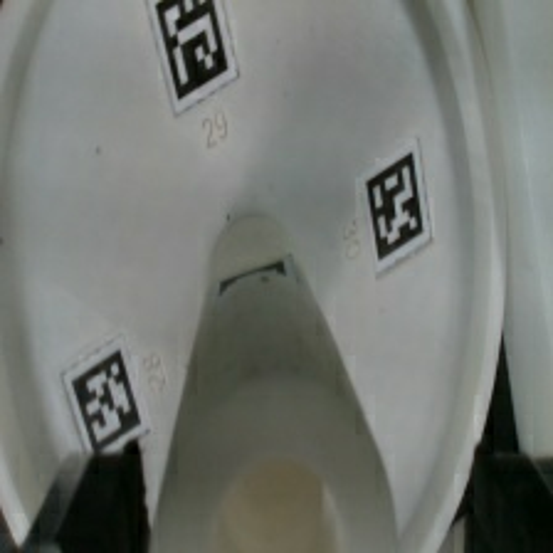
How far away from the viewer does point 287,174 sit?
15.7 cm

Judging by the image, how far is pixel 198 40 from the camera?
5.76 inches

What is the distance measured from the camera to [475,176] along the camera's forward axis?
0.160 meters

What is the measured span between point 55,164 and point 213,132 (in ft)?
0.191

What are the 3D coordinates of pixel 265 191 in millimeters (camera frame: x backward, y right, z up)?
(-157, -6, 18)

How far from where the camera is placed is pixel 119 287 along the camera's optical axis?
0.155 metres

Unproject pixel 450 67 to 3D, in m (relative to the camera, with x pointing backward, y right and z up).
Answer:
(-0.156, 0.068, 0.046)

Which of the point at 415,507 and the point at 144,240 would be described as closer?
the point at 144,240

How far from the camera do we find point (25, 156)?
143 millimetres

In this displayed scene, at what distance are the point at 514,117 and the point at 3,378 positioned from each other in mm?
198

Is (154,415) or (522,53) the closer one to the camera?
(522,53)

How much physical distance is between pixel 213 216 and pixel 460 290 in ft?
0.355

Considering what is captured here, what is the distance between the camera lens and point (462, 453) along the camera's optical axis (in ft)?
0.563

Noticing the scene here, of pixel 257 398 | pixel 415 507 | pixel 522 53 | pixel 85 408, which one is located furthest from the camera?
pixel 415 507

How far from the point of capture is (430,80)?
0.518 feet

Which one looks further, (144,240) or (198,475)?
(144,240)

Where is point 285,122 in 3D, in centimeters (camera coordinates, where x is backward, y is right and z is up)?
(-15.4, 0.2, 3.3)

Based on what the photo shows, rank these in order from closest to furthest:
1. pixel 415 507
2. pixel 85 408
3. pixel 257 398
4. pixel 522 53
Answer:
pixel 257 398, pixel 522 53, pixel 85 408, pixel 415 507

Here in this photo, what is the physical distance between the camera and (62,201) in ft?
0.483

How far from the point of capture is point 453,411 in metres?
0.177

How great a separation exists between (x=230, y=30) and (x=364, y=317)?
3.39 inches

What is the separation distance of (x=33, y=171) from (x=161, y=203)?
1.81 inches

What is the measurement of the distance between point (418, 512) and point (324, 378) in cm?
13.9
